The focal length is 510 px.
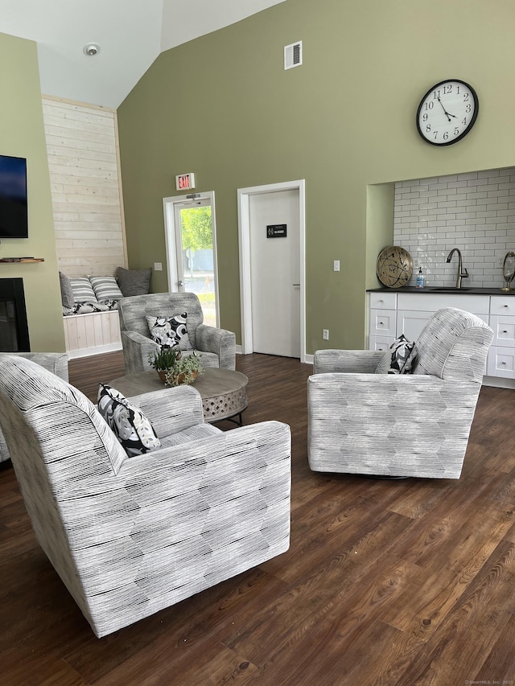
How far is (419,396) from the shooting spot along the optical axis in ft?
8.89

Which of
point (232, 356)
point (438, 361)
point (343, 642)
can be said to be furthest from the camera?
point (232, 356)

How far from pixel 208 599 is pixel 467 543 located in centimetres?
118

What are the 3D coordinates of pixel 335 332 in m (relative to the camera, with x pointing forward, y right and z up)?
(5.63, 0.85, 0.12)

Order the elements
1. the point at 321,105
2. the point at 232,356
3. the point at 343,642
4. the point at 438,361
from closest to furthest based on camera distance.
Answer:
the point at 343,642
the point at 438,361
the point at 232,356
the point at 321,105

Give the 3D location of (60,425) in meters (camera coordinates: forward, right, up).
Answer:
(1.48, -0.57, -0.24)

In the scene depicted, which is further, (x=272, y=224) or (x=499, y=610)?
(x=272, y=224)

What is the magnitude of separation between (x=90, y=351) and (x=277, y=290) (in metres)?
2.64

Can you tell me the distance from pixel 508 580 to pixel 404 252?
153 inches

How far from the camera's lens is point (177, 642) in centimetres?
177

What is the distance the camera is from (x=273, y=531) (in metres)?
2.01

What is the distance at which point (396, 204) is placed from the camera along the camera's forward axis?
5.57 m

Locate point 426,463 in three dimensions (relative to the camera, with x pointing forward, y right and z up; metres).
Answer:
(2.79, 0.92, -0.66)

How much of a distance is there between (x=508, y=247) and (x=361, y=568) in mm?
3854

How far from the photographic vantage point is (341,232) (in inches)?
213

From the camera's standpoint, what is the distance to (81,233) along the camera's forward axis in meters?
7.27

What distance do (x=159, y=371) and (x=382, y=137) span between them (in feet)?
10.8

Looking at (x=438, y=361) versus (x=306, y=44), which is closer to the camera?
(x=438, y=361)

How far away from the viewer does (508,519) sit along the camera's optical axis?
2.49 m

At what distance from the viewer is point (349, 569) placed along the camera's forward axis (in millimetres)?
2135

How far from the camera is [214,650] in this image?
5.66ft

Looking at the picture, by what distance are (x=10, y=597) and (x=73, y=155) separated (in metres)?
6.36

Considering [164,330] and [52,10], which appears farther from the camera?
[52,10]
